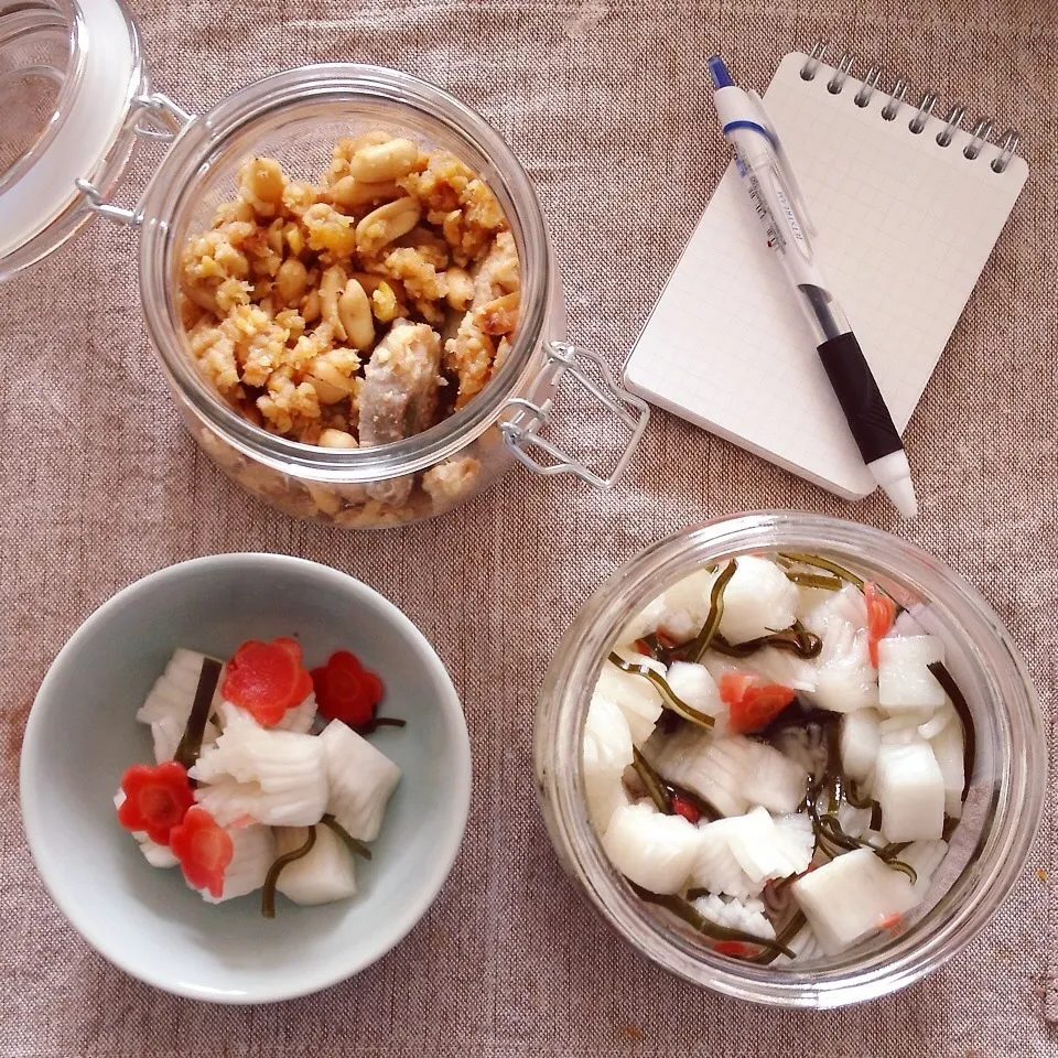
How much does the blue pen clip at (783, 163) measure along its longest side (millimetres)?
44 mm
The small white bowl at (114, 740) — how wide is it in reality (millimetres)?
114 mm
What's the distance from my viewpoint to the small white bowl at (114, 740) (millimetres)?
482 mm
I'm curious how long the spiral notebook at (868, 250) is. I need it in millimetres.
112 mm
From this photo, how wide is the pickle jar at (988, 775) (millimetres)?
116 mm
How wide is the spiral notebook at (868, 250), so I know how far to open the claw (millimetres)?
76 mm
